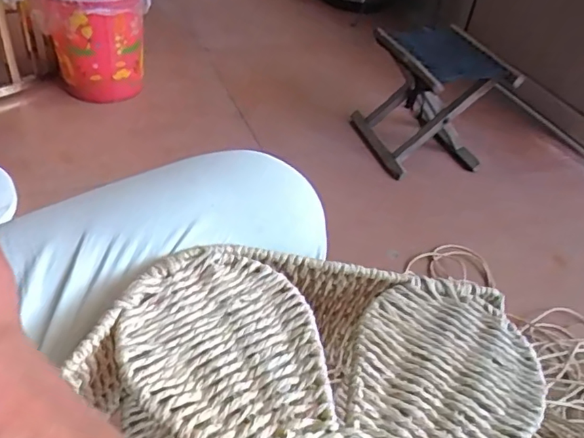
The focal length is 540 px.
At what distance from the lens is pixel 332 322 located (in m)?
0.401

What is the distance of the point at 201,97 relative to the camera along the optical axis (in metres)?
1.450

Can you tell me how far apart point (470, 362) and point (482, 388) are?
0.017 metres

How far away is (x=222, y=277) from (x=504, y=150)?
3.817ft

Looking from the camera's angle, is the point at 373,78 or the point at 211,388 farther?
the point at 373,78

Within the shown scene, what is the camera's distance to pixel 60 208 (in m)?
0.355

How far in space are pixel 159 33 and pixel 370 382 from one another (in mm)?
1595

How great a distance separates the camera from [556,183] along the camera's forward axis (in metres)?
1.273

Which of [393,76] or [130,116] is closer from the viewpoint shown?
[130,116]

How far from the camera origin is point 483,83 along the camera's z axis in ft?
3.740

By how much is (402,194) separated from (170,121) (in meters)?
0.616

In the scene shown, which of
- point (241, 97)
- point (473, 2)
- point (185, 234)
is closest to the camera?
point (185, 234)

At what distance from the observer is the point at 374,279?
363 millimetres

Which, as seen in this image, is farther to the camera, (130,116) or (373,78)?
(373,78)

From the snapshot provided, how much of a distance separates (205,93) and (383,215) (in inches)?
23.19

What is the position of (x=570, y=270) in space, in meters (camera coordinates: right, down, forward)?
(0.568, 0.104, 1.093)

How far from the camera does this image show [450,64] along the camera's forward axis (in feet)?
4.310

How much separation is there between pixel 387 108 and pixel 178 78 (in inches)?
23.25

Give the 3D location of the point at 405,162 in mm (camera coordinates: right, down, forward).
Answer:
(273, -136, 1293)

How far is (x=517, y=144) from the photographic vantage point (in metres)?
1.340

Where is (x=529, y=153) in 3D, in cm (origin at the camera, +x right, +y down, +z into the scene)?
(58.8, -16.2, 133.0)

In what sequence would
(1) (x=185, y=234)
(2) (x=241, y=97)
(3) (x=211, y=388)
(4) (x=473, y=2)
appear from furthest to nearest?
(4) (x=473, y=2) > (2) (x=241, y=97) > (1) (x=185, y=234) > (3) (x=211, y=388)

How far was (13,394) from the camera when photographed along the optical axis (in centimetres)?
15.7
